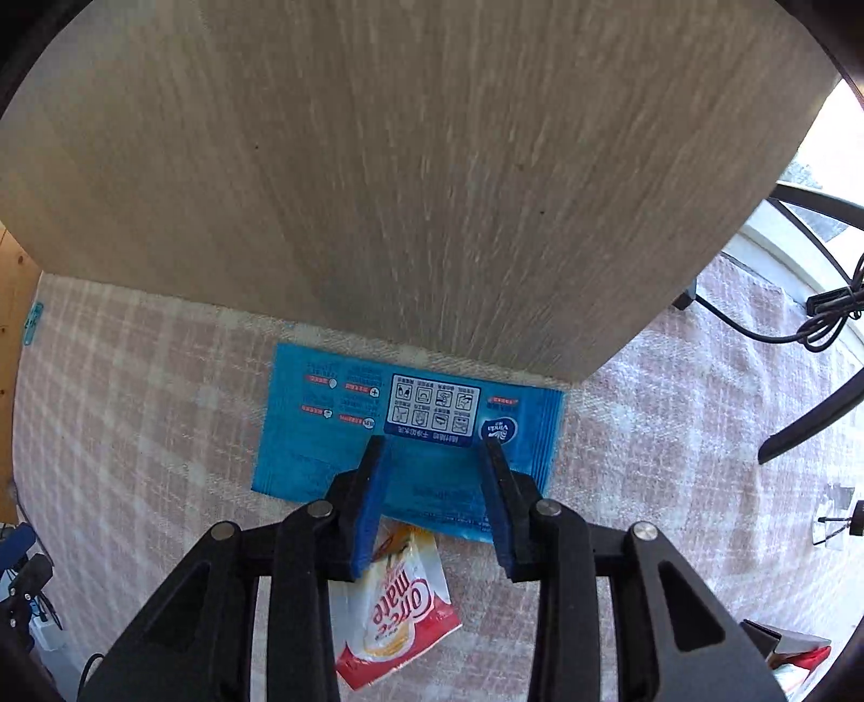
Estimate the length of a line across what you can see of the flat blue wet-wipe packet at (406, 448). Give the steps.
Real size ≈ 5.9 cm
Edge pixels: (394, 518), (421, 369)
Size in the image = √((421 - 394)² + (518 - 369)²) = 151 px
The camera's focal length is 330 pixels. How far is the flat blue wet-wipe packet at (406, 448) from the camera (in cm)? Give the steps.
Depth = focal length × real size / size in the image = 330 × 5.9 / 151 = 12.9 cm
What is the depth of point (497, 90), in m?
0.039
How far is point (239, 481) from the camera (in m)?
0.128
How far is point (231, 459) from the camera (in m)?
0.129
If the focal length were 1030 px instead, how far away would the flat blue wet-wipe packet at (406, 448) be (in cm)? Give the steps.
Depth = focal length × real size / size in the image = 1030 × 5.9 / 151 = 40.2 cm
